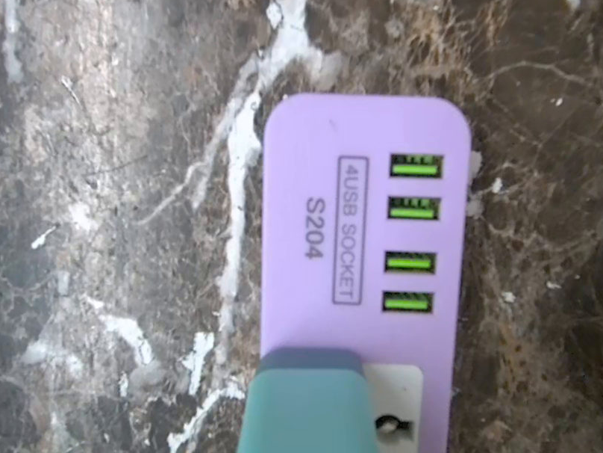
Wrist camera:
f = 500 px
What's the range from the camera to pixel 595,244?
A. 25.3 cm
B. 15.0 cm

B

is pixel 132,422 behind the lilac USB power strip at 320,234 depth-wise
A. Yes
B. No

A

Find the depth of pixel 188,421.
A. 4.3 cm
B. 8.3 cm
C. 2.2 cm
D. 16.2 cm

D

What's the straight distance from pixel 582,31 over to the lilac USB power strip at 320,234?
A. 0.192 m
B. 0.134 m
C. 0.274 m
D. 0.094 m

D

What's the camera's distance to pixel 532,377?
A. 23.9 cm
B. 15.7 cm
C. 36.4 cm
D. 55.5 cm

B

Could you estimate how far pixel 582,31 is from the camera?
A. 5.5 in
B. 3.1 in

A

